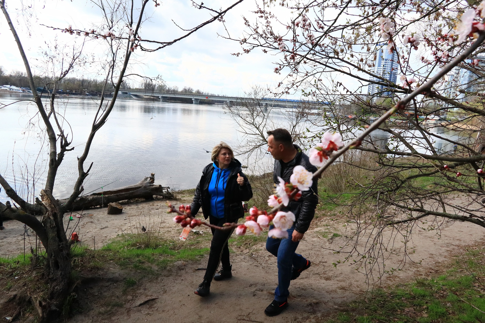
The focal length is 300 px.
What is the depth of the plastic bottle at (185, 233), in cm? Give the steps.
Edges: (188, 225), (181, 240)
Physical size ~ 17.4 cm
Apparent size = sqrt((188 - 181)**2 + (240 - 225)**2) = 17 px
Distance from the camera = focal length * physical size / apparent size = 300 * 17.4 / 17 = 307.1 cm
